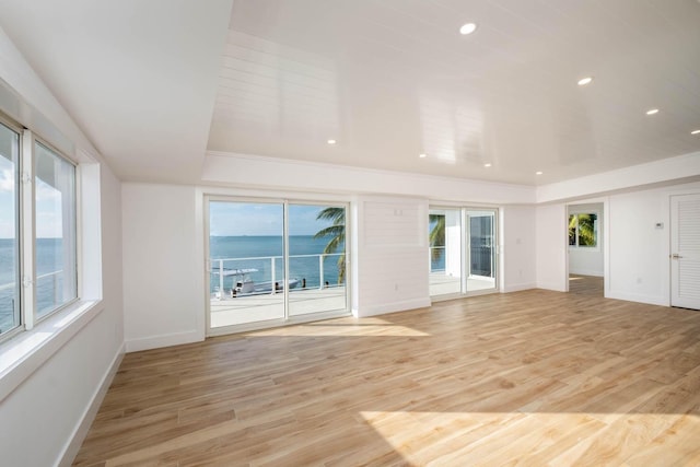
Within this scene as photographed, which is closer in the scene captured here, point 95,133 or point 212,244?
point 95,133

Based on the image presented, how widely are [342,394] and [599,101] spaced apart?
342 centimetres

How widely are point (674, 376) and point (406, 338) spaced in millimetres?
2581

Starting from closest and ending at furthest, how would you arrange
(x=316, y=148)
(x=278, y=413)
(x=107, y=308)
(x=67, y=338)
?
1. (x=67, y=338)
2. (x=278, y=413)
3. (x=107, y=308)
4. (x=316, y=148)

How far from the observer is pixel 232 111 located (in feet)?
8.68

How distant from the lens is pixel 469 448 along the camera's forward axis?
194 cm

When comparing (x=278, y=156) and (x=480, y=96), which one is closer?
(x=480, y=96)

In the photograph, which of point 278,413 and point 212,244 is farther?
point 212,244

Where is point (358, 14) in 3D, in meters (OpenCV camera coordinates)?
(0.04, -1.12, 1.56)

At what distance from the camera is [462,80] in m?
2.26

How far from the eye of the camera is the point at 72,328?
6.48ft

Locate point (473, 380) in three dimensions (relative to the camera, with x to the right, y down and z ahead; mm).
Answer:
(1160, 1382, 2861)

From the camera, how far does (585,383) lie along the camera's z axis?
9.02 feet

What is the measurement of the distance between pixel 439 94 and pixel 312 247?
134 inches

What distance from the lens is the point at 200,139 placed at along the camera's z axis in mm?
2387

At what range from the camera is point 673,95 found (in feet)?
8.55

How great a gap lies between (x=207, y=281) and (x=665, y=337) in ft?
20.0

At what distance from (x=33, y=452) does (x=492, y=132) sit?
428 cm

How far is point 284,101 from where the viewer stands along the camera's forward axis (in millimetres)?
2502

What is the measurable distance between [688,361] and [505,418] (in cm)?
255

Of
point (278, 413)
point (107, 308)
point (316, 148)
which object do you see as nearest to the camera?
point (278, 413)

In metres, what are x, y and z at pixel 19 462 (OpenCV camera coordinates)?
(-1.48, 1.02, 1.36)

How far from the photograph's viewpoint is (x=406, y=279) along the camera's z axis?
566 cm
